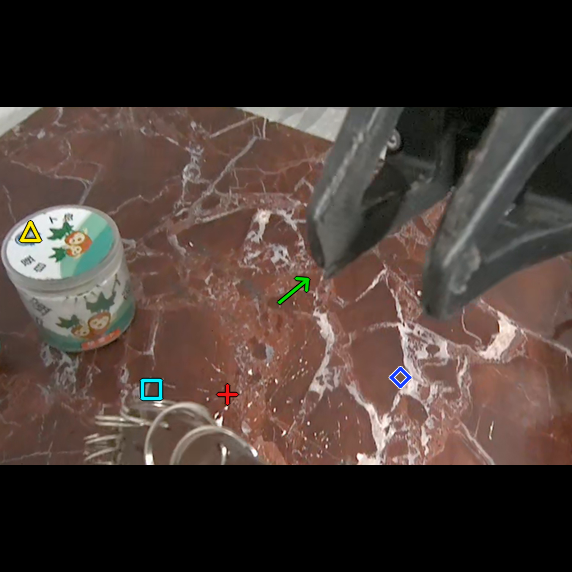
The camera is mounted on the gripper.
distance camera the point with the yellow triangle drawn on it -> 0.427 m
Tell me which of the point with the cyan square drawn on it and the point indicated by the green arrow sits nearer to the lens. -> the point with the cyan square drawn on it
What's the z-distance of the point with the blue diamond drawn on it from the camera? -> 0.459 m
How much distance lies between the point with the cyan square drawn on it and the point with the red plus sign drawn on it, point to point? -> 0.063 m
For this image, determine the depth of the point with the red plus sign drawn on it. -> 0.443 m
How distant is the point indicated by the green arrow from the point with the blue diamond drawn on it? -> 0.137 m
